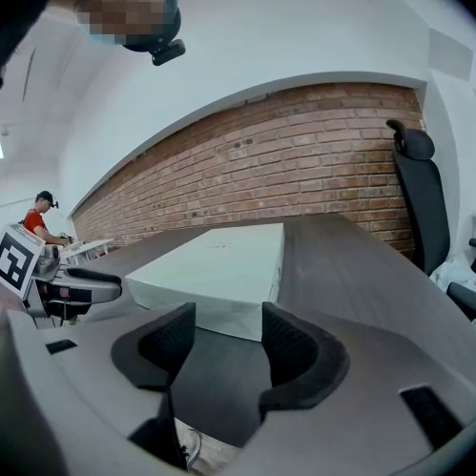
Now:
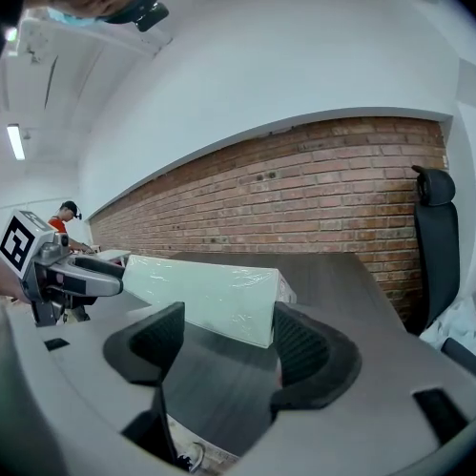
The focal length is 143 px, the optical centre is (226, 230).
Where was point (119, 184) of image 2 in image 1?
[99, 170]
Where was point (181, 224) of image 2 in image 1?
[162, 202]
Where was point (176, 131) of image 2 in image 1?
[154, 107]
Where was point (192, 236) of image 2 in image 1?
[173, 212]
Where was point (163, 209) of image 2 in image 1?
[143, 189]
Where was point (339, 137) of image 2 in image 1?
[313, 102]
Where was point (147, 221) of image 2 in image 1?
[128, 205]
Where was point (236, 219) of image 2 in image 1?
[216, 189]
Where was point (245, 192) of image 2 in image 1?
[224, 160]
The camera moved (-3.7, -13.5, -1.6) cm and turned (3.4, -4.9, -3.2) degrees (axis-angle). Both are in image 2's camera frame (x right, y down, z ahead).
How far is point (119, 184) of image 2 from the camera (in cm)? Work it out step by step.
Match in image 1: (99, 170)
Lens distortion: too large to triangulate
Depth by eye ≈ 135.2 cm
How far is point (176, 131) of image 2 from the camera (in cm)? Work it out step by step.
Match in image 1: (154, 107)
Lens distortion: too large to triangulate
Depth by eye ≈ 82.8 cm
